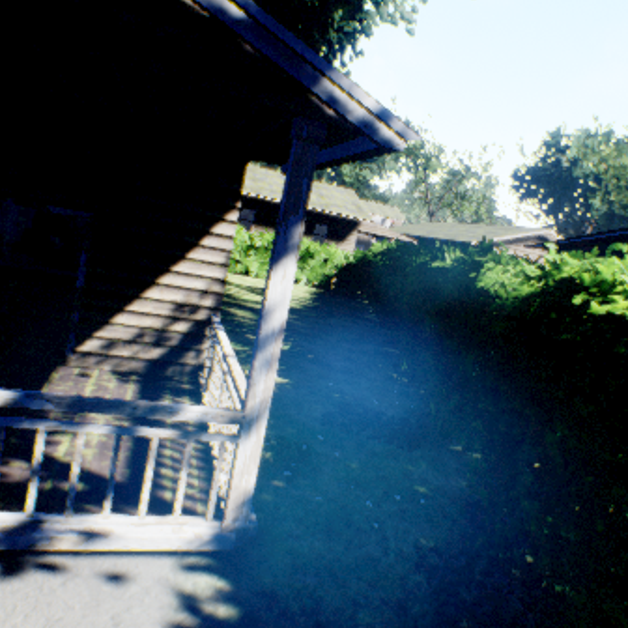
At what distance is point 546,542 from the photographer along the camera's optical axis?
4125mm

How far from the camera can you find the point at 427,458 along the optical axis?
27.1 ft

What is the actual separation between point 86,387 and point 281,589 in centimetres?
486

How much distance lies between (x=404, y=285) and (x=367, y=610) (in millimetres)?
11616

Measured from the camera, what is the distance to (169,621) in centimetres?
424

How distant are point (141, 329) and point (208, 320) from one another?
99 cm

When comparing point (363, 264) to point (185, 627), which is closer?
point (185, 627)

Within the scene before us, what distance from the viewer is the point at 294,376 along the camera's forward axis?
1171 centimetres

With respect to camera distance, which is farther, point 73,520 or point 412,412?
point 412,412

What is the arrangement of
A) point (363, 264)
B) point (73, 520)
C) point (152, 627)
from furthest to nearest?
point (363, 264) → point (73, 520) → point (152, 627)

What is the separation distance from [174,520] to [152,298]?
506 cm

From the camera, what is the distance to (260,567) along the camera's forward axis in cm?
502

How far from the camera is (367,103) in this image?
4179 millimetres

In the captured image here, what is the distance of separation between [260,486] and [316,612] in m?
2.15

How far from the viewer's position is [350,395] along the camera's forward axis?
11020 millimetres

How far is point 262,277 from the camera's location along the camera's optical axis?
3117cm

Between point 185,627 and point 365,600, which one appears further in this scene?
point 365,600

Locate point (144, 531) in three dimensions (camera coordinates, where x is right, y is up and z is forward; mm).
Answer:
(-1277, -1710, 4964)

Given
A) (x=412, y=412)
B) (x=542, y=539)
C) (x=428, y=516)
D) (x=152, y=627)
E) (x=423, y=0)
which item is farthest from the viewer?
(x=423, y=0)

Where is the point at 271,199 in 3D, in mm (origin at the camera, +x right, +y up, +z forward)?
(-2419, 7448, 39594)

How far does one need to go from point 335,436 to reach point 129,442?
2.85m

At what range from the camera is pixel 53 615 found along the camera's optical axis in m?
4.17

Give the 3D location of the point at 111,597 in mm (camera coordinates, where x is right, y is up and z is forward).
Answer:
(-1359, -1964, 4425)
